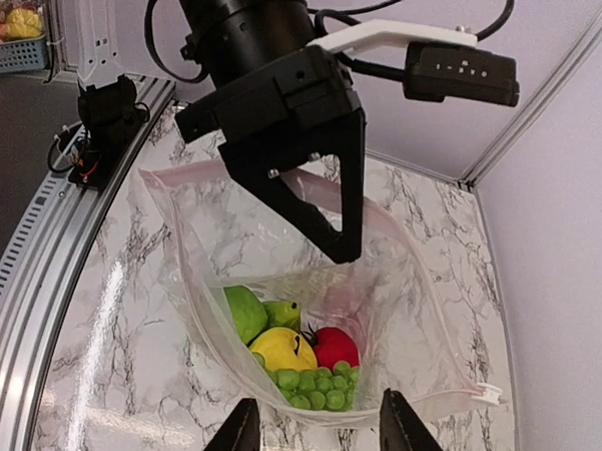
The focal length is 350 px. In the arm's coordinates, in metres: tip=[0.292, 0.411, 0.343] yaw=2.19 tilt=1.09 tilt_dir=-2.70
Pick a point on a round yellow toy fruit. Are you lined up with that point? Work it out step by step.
Round yellow toy fruit: at (283, 348)
Spot straight below the gripper: (223, 434)
Gap right in the image ≈ 0.044 m
Gap up in the image ≈ 0.086 m
Image right, in the arm's axes = (cos(yaw), sin(yaw)) = (cos(2.19), sin(2.19)) = (-0.580, 0.814)
Image up, in the arm's axes = (-sin(yaw), cos(yaw)) = (-0.814, -0.580)
Move = gap right × image right + gap up × image up = 0.044 × (-0.580, 0.814) + 0.086 × (-0.814, -0.580) = (-0.096, -0.014) m
Target = tip + move = (0.292, 0.411) + (-0.096, -0.014) = (0.196, 0.397) m
Distance to move = √((-0.096)² + (-0.014)²) = 0.097 m
Lined up (within 0.02 m)? 0.097 ≥ 0.02, so no
